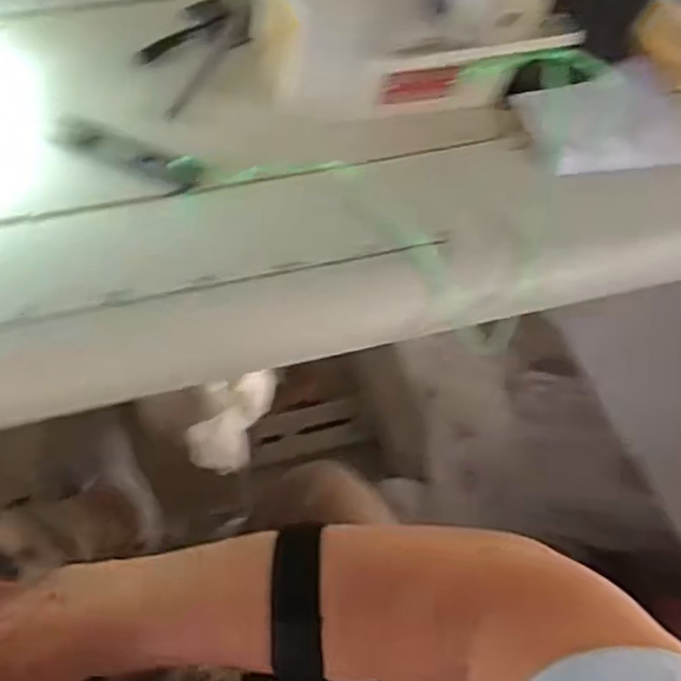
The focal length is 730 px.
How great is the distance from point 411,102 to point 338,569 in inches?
12.36

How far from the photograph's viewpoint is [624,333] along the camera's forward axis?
793 mm

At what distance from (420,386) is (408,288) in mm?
586

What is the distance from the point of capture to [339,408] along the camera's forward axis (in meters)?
1.055

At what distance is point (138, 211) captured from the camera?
41.8 cm

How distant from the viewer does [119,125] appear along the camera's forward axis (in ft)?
1.406

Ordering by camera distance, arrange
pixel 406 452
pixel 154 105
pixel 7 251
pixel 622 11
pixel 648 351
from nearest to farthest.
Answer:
pixel 7 251, pixel 154 105, pixel 622 11, pixel 648 351, pixel 406 452

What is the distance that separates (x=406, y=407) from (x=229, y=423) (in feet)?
1.586

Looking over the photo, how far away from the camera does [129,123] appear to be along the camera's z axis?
0.431 m

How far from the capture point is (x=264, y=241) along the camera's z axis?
43.0 centimetres

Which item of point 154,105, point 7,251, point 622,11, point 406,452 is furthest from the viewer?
point 406,452

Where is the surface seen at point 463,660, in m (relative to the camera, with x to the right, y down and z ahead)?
(0.045, 0.124, 0.307)

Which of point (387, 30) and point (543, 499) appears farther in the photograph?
point (543, 499)

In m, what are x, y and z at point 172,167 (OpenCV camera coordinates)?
(-0.102, -0.106, 0.426)

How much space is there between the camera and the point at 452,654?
30.8 cm

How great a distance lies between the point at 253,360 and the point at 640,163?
11.28 inches

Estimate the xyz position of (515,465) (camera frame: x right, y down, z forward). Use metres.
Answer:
(0.213, 0.154, 0.988)

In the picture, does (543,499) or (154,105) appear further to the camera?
(543,499)

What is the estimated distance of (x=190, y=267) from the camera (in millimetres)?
427

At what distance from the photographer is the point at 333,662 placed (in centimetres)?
32.0

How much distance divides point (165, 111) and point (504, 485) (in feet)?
2.317

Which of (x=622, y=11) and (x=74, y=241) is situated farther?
(x=622, y=11)

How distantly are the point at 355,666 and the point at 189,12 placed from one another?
420 millimetres
